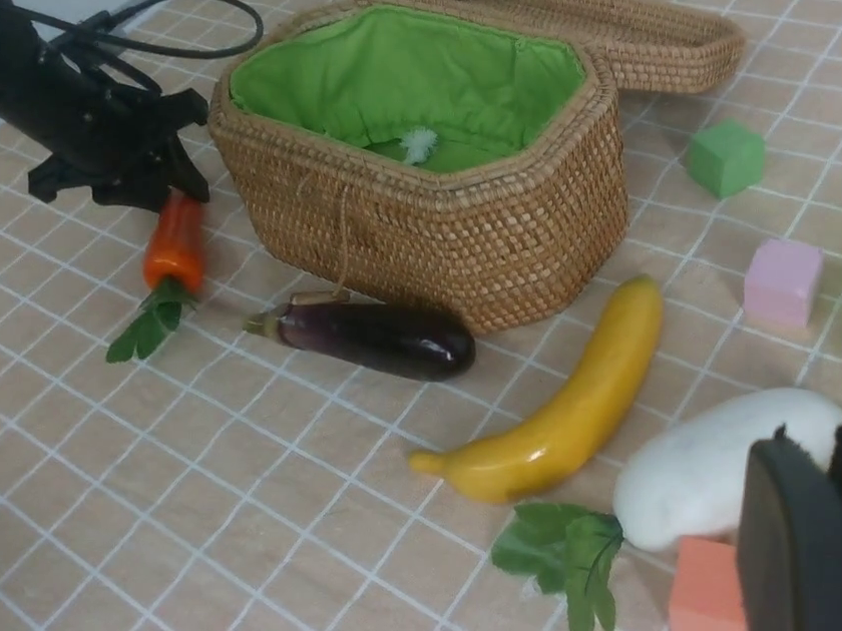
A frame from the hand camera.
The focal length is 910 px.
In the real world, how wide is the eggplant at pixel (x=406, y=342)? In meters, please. 0.039m
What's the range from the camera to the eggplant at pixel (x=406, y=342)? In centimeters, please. 55.0cm
